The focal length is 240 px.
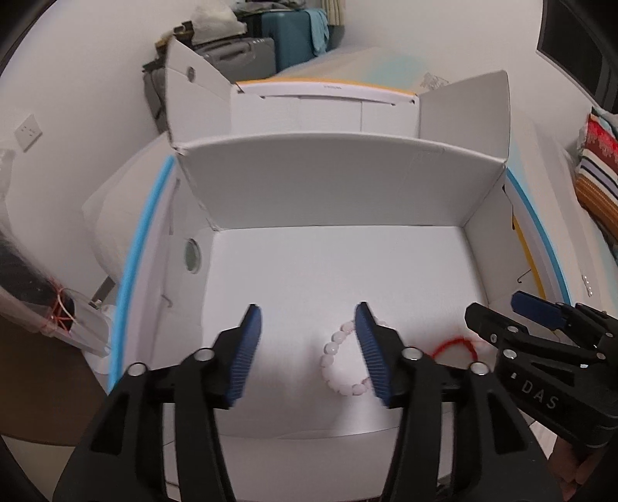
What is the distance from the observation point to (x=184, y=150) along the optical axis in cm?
16.5

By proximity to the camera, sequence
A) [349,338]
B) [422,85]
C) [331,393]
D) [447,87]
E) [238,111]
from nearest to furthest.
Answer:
1. [331,393]
2. [349,338]
3. [447,87]
4. [238,111]
5. [422,85]

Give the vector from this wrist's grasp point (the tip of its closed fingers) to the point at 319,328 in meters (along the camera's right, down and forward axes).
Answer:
(0.012, 0.035, 0.083)

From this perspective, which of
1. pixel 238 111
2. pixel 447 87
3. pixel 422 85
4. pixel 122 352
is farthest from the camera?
pixel 422 85

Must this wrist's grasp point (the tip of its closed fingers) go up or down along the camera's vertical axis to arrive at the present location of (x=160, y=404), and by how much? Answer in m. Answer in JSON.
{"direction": "down", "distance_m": 0.020}

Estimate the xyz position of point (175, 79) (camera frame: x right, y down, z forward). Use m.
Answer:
(-0.120, -0.160, 0.148)

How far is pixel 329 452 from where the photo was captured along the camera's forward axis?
15.4 cm

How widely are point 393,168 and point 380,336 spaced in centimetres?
16.5

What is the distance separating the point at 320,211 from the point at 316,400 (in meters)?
0.187

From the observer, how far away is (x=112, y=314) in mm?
696

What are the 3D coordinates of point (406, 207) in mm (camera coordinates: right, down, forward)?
(112, -51, 247)

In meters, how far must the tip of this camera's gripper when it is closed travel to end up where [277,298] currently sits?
0.102

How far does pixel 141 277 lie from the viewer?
0.399 ft

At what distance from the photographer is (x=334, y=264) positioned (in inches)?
9.74

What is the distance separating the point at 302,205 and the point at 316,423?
0.210m

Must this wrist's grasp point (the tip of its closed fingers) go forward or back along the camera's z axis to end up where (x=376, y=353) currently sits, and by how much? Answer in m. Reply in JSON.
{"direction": "back", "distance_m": 0.049}

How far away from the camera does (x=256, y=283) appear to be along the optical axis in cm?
23.5

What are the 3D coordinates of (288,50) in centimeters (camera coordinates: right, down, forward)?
(-7.4, -81.2, 68.8)

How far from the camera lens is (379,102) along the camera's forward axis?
34.7cm

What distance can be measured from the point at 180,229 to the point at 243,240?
0.085m

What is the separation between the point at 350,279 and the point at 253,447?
0.630ft

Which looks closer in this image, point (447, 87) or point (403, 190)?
point (403, 190)

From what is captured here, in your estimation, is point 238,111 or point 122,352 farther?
point 238,111

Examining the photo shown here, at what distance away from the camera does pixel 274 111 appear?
346 millimetres

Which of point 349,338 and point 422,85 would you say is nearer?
point 349,338

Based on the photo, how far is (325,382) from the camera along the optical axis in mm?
188

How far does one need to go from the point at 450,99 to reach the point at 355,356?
378 millimetres
